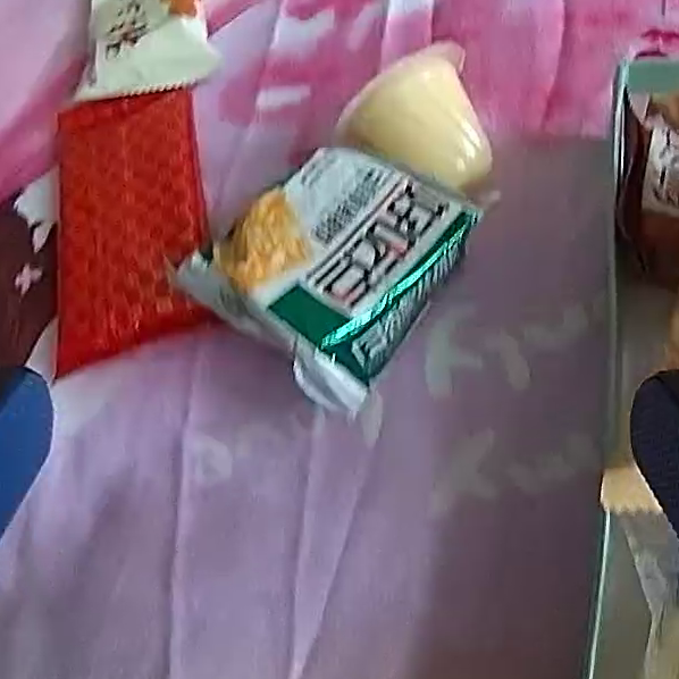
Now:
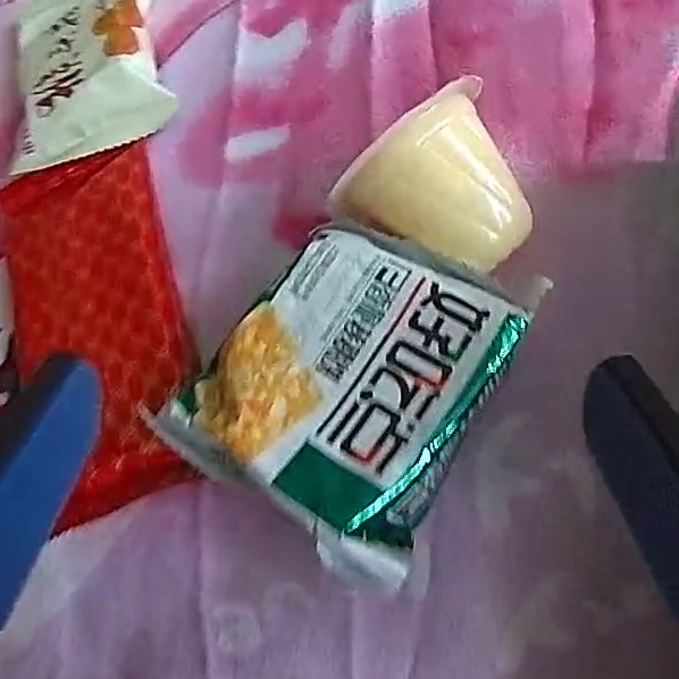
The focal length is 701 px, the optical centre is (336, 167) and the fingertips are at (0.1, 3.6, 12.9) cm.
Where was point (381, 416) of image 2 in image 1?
[357, 270]
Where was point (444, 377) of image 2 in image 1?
[409, 247]
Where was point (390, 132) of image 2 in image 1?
[386, 78]
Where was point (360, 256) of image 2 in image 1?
[355, 160]
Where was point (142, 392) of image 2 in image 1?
[164, 263]
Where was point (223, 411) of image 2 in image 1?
[235, 257]
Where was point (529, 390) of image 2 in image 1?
[476, 285]
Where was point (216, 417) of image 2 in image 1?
[229, 261]
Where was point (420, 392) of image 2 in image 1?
[389, 256]
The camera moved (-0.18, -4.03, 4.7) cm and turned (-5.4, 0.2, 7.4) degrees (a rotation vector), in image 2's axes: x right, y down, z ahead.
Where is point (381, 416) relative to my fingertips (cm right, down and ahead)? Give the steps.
In image 1: (357, 270)
Lens distortion: small
With the camera's turn undone = (357, 270) rotated by (5.4, -0.2, -7.4) degrees = (363, 200)
Disparity in y = 200 - 416 = -216 px
Pixels from centre = 200 - 167 = 33 px
Depth = (focal length * move down - pixels from centre * move ahead) / disparity = (701 * (-4.03) - 33 * 4.7) / (-216) = (-2825.03 - 155.1) / (-216) = -2980.13 / (-216) = 13.8 cm
Right of the camera ≈ 0.9 cm
Down from the camera ≈ 5.2 cm
Offset = (right, down, depth) - fingertips = (0.9, 5.2, 13.8) - (0.1, 3.6, 12.9) = (0.8, 1.6, 0.9) cm
Would closing now pinch that exact spot? maybe
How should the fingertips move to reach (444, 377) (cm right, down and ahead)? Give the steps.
In image 1: (409, 247)
Lens distortion: small
With the camera's turn undone = (409, 247) rotated by (5.4, -0.2, -7.4) degrees = (412, 171)
Disparity in y = 171 - 377 = -206 px
Pixels from centre = 171 - 167 = 4 px
Depth = (focal length * move down - pixels from centre * move ahead) / disparity = (701 * (-4.03) - 4 * 4.7) / (-206) = (-2825.03 - 18.8) / (-206) = -2843.83 / (-206) = 13.8 cm
Right of the camera ≈ 2.2 cm
Down from the camera ≈ 4.3 cm
Offset = (right, down, depth) - fingertips = (2.2, 4.3, 13.8) - (0.1, 3.6, 12.9) = (2.1, 0.7, 0.9) cm
Would closing now pinch that exact spot? maybe
